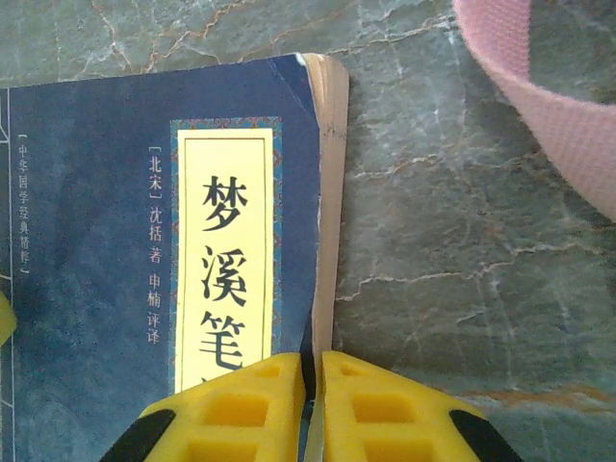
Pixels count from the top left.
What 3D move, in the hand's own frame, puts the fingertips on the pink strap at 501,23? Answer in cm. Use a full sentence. In the end effector's own frame, reaching the pink strap at 501,23 takes a move of 3.6 cm to the right, 7.6 cm up and 1.3 cm forward.
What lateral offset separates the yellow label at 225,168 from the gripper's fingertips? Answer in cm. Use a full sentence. To line the gripper up with the yellow label at 225,168, it needs to move 2.2 cm to the left.
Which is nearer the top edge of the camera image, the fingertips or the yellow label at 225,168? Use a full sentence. The yellow label at 225,168 is nearer the top of the camera image than the fingertips.
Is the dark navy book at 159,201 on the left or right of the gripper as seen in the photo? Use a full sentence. Relative to the gripper, the dark navy book at 159,201 is on the left.
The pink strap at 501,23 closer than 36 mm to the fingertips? no
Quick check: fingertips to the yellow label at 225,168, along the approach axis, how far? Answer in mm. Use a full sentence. For the fingertips to be even with the yellow label at 225,168, the arm must advance 24 mm.
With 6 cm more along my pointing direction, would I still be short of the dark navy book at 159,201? no
